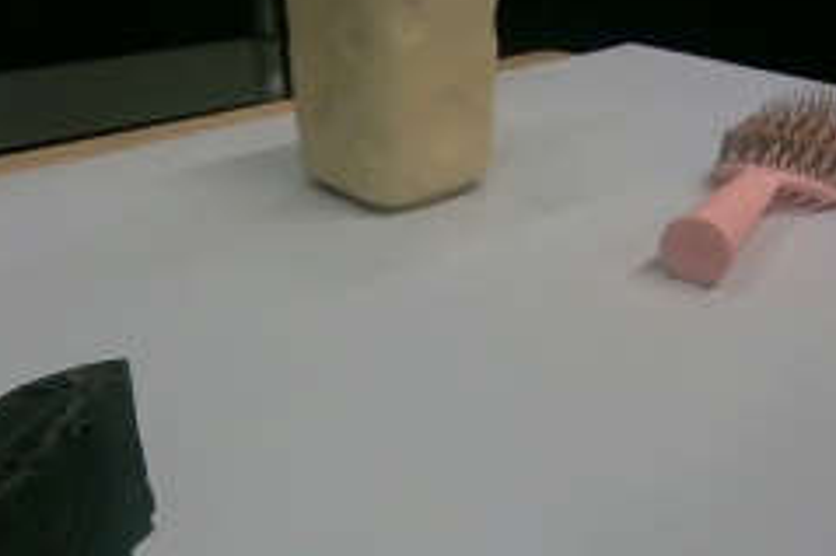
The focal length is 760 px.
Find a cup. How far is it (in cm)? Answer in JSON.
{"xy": [390, 5], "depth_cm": 31.9}
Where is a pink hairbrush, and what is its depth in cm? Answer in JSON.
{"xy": [795, 148], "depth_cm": 38.7}
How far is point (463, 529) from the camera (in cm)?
20.3
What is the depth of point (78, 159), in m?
0.441
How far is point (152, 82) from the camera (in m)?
1.716
